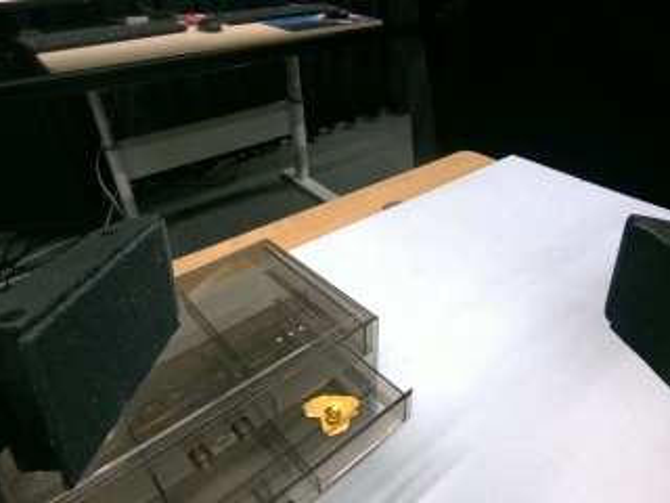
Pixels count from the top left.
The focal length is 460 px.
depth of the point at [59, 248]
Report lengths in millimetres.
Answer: Approximately 1925 mm
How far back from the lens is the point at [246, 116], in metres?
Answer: Approximately 1.963 m
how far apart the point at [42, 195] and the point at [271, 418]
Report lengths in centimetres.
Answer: Approximately 189.6 cm
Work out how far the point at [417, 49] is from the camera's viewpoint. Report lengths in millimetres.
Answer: Approximately 1656 mm
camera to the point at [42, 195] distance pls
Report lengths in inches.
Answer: Approximately 70.9 in
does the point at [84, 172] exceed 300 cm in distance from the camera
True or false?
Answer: False
